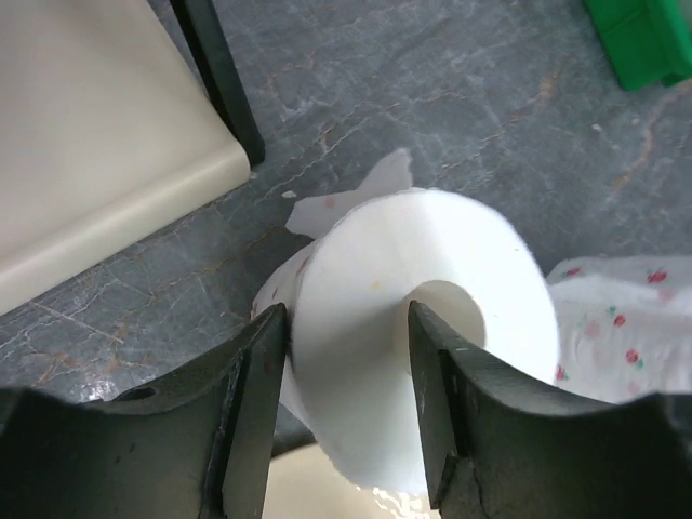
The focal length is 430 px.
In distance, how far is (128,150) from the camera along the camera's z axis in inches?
8.24

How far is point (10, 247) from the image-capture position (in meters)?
0.19

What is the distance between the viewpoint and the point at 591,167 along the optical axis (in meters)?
0.34

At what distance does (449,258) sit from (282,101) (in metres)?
0.17

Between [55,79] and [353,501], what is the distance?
0.887 feet

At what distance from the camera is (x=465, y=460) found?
7.8 centimetres

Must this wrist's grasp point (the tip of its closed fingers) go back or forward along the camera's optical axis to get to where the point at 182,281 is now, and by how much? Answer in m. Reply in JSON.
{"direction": "forward", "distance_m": 0.085}

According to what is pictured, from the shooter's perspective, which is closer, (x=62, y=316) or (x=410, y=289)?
(x=410, y=289)

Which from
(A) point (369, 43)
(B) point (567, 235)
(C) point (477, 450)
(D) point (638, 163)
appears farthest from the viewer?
(D) point (638, 163)

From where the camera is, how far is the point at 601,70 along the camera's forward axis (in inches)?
14.11

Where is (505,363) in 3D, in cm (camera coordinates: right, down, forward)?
(3.4, 2.3, 9.3)

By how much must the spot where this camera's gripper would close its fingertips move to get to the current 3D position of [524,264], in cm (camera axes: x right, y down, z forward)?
(6.7, -1.7, 1.0)

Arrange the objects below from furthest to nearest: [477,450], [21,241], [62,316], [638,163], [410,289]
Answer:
[638,163] → [62,316] → [21,241] → [410,289] → [477,450]

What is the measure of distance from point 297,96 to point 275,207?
7.4cm

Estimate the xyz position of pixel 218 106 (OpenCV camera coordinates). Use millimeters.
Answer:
(-69, -80, 220)

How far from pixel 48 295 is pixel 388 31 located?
26.7 centimetres

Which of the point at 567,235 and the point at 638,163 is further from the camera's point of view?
the point at 638,163

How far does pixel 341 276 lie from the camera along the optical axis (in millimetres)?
143

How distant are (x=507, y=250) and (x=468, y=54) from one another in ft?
0.72

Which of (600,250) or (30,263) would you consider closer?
(30,263)

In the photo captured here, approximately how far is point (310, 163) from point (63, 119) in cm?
13.1

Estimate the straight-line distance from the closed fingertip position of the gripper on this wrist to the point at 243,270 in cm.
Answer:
11.5

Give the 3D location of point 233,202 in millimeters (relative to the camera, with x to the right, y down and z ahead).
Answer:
(-70, -34, 248)

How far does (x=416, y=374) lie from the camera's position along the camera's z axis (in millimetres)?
130

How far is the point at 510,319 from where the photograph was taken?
0.506 ft

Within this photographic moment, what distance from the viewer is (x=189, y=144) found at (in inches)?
8.60

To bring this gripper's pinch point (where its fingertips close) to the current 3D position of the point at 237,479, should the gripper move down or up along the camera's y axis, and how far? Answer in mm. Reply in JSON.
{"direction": "down", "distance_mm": 26}
